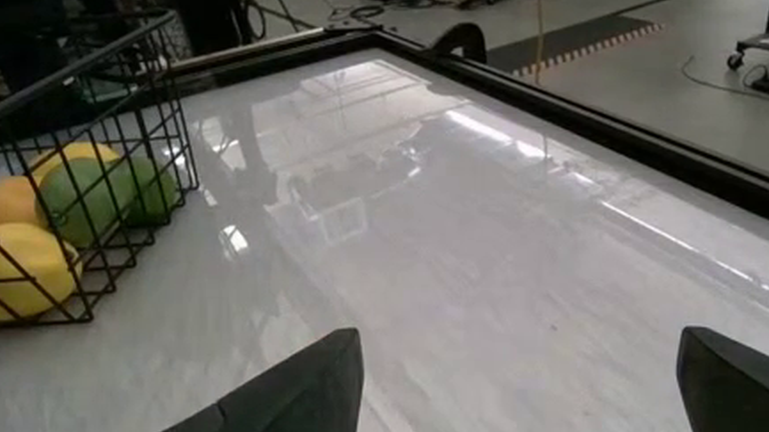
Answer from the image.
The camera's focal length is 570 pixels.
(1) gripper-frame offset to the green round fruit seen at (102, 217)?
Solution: Left 24.4 cm / down 4.7 cm / forward 25.2 cm.
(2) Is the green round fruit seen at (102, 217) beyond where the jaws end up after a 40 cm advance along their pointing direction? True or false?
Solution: False.
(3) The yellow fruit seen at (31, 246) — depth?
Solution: 31.2 cm.
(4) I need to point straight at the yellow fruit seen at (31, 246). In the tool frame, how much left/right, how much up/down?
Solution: Left 25.2 cm / down 4.7 cm.
